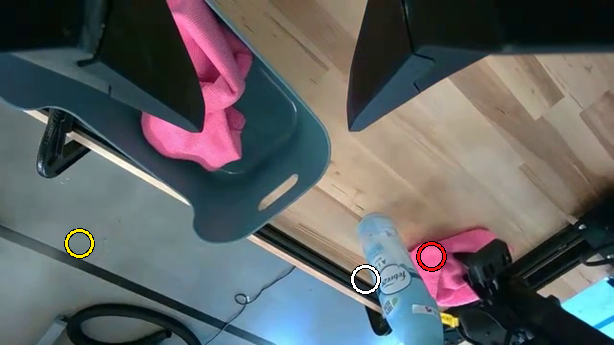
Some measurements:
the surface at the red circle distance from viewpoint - 19.5 inches
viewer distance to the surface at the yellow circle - 61.0 inches
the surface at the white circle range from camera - 22.0 inches
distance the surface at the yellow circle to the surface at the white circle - 62.5 inches
